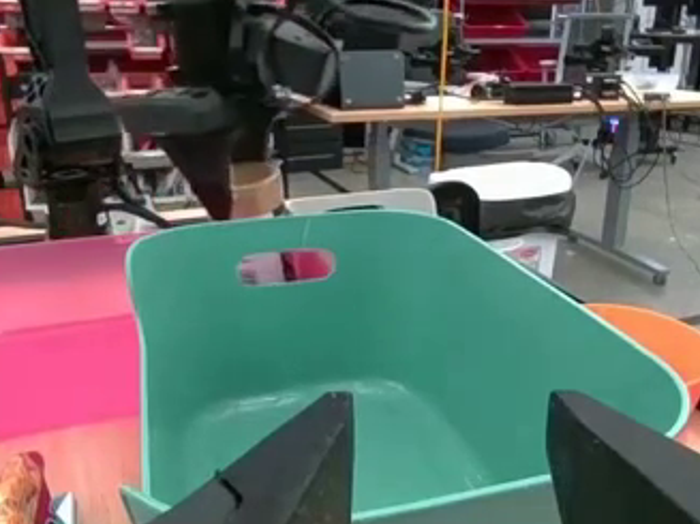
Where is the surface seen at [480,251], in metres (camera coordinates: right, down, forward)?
(0.070, -0.005, 0.371)

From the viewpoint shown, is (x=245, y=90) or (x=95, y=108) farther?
(x=95, y=108)

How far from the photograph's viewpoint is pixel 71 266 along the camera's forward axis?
1.866ft

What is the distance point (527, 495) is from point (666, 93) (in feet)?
10.003

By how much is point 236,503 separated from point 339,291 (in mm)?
366

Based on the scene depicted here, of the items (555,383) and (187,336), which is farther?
(187,336)

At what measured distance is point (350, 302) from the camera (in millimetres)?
437

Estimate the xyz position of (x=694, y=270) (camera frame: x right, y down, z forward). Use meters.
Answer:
(1.551, 0.039, 3.037)

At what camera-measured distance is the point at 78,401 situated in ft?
1.394

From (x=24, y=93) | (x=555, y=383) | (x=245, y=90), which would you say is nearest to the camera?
(x=555, y=383)

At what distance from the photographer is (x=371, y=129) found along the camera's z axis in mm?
2770

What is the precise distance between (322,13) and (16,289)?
32.1 cm

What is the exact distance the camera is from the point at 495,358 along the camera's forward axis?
354 millimetres

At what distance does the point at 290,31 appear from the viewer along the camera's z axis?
1.483 feet

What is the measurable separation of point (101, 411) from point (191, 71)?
0.226 m

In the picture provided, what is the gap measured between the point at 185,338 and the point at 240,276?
50mm

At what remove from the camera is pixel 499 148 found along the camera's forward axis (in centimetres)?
374.8

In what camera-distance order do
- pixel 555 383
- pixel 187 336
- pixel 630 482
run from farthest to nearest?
pixel 187 336
pixel 555 383
pixel 630 482

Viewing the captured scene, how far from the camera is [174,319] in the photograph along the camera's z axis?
1.289ft

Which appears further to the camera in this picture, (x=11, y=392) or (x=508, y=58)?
(x=508, y=58)

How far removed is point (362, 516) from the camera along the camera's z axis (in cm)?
16.1

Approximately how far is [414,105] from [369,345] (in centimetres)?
217.0

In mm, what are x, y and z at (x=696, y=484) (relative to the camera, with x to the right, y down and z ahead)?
(36, 23, 70)
